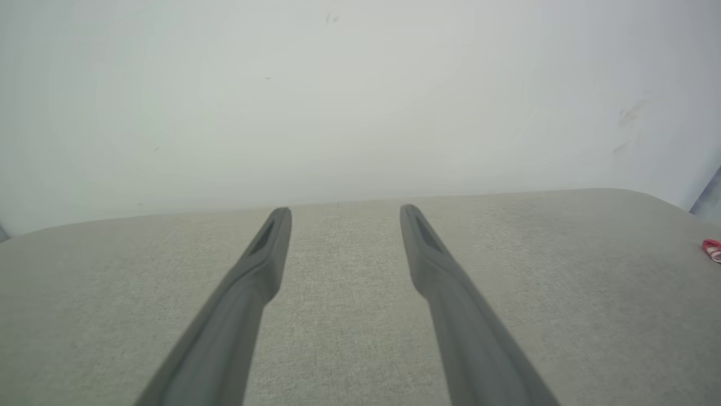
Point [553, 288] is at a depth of 273 mm.
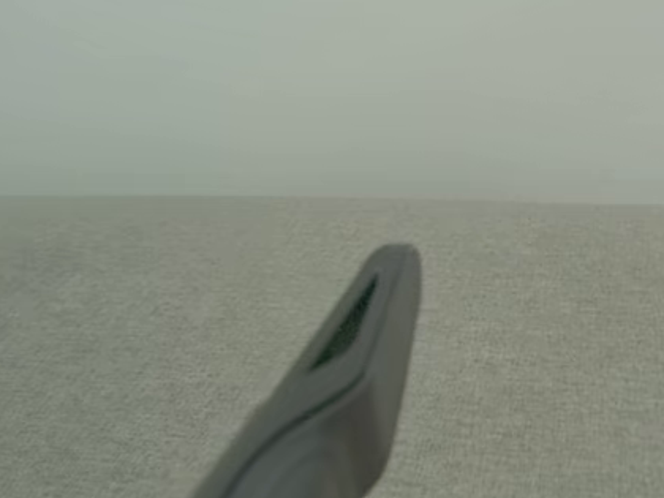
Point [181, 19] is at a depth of 719 mm.
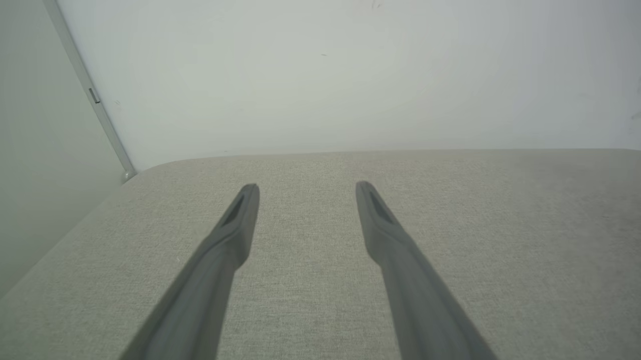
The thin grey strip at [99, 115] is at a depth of 594 mm.
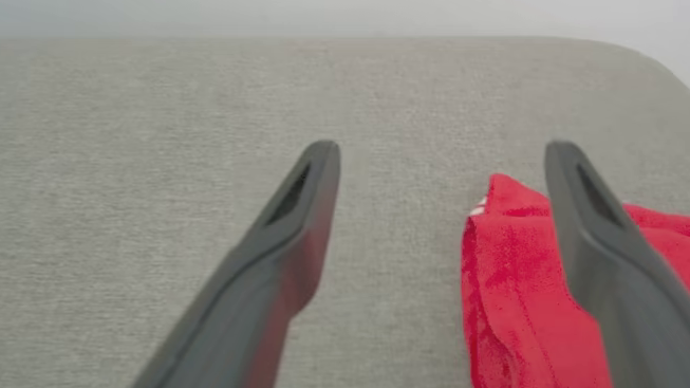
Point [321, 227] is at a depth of 95 mm.
